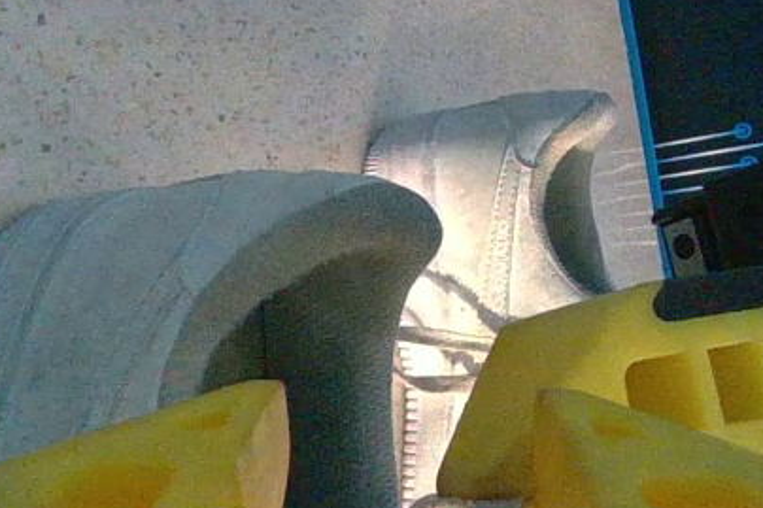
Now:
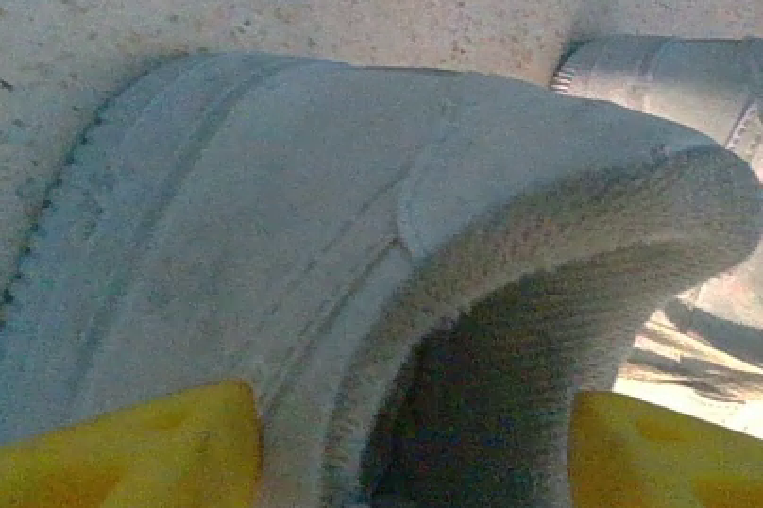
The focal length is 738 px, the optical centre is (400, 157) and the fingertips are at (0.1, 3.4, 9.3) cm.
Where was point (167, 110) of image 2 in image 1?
[24, 250]
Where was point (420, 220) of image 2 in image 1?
[196, 273]
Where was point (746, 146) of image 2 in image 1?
[512, 179]
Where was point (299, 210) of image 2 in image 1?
[120, 290]
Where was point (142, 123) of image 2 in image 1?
[7, 264]
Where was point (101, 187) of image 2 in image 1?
out of view
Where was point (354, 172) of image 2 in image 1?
[153, 256]
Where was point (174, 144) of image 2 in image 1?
[33, 271]
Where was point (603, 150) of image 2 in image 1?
[293, 200]
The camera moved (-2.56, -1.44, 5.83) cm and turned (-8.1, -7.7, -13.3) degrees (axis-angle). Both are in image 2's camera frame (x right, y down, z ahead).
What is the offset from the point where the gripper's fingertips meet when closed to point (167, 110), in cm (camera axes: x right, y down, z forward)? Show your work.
Same point in image 1: (24, 250)
Lens distortion: small
Without the rotation = (24, 250) rotated by (8.1, 7.7, 13.3) degrees = (142, 71)
Shift in y = 71 - 110 = -39 px
Pixels from centre = 71 - 157 = -86 px
Depth = (focal length * move down - pixels from centre * move ahead) / shift = (738 * (-1.44) - (-86) * 5.83) / (-39) = (-1062.72 - (-501.38)) / (-39) = -561.34 / (-39) = 14.4 cm
Right of the camera = (x - centre x) * depth / focal length = (167 - 400) * 14.4 / 738 = -4.5 cm
Down from the camera = (y - centre y) * depth / focal length = (110 - 157) * 14.4 / 738 = -0.9 cm
Offset = (right, down, depth) - fingertips = (-4.5, -0.9, 14.4) - (0.1, 3.4, 9.3) = (-4.6, -4.3, 5.1) cm
Is that point where the fingertips would close? no
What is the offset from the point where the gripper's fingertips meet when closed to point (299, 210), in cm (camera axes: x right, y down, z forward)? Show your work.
Same point in image 1: (120, 290)
Lens distortion: small
Without the rotation = (120, 290) rotated by (8.1, 7.7, 13.3) degrees = (220, 129)
Shift in y = 129 - 210 = -81 px
Pixels from centre = 129 - 157 = -28 px
Depth = (focal length * move down - pixels from centre * move ahead) / shift = (738 * (-1.44) - (-28) * 5.83) / (-81) = (-1062.72 - (-163.24)) / (-81) = -899.48 / (-81) = 11.1 cm
Right of the camera = (x - centre x) * depth / focal length = (299 - 400) * 11.1 / 738 = -1.5 cm
Down from the camera = (y - centre y) * depth / focal length = (210 - 157) * 11.1 / 738 = 0.8 cm
Offset = (right, down, depth) - fingertips = (-1.5, 0.8, 11.1) - (0.1, 3.4, 9.3) = (-1.6, -2.6, 1.8) cm
Is that point where the fingertips would close? no
